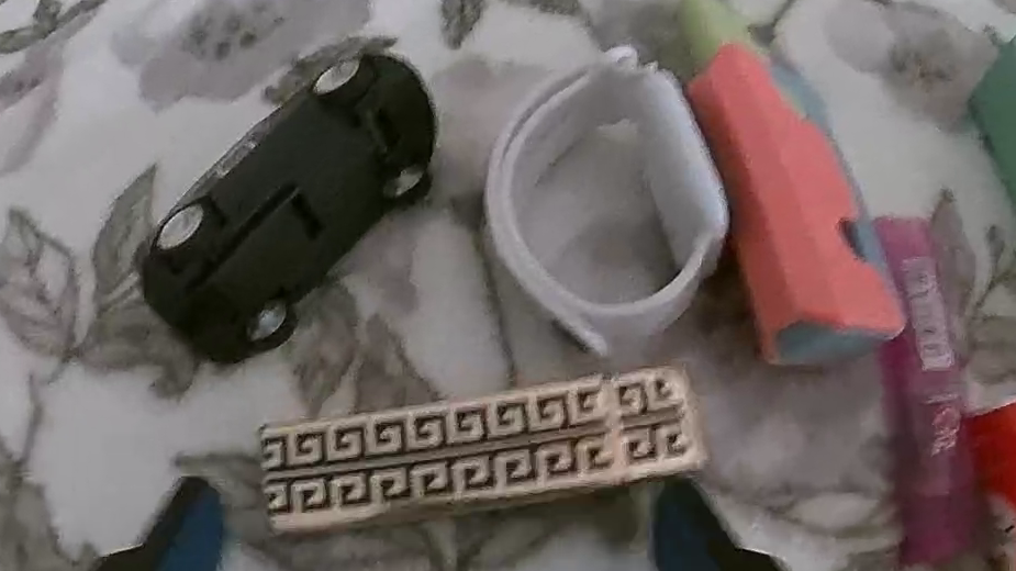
As the camera sees it, on which side, right or left, is the purple lighter free to be touched without a sideways swipe also catching the gold patterned bar?
right

If you rotated this photo by 180 degrees, would the gold patterned bar be the lower of the two, compared with the white watch?
no

Suppose someone at the camera is told the purple lighter is rightward of the white watch. Were they told the truth?
yes

